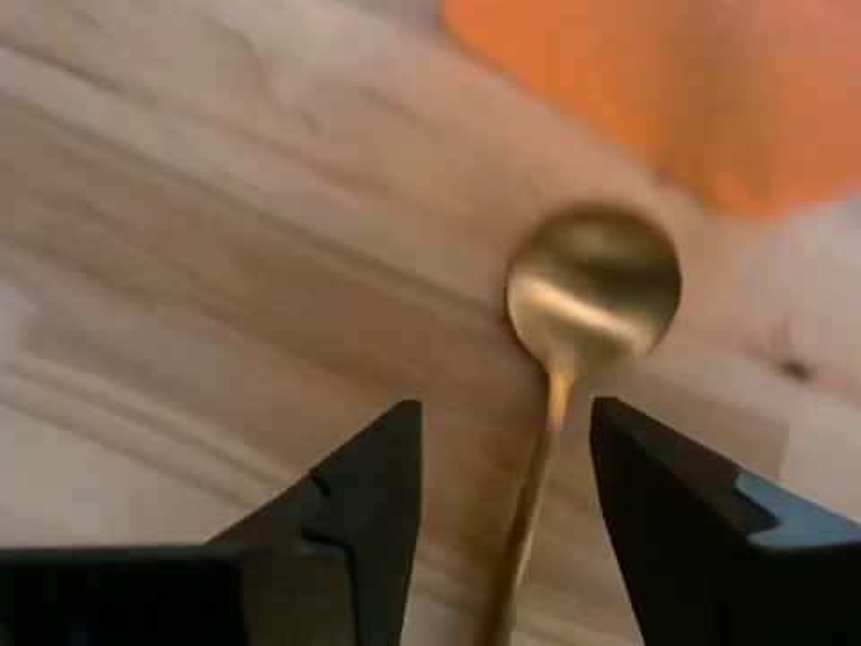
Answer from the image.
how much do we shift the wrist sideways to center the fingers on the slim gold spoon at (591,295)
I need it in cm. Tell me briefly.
Something like 2.3 cm right.

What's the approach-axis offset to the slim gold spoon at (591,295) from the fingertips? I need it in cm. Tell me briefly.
Looks like 4.2 cm.

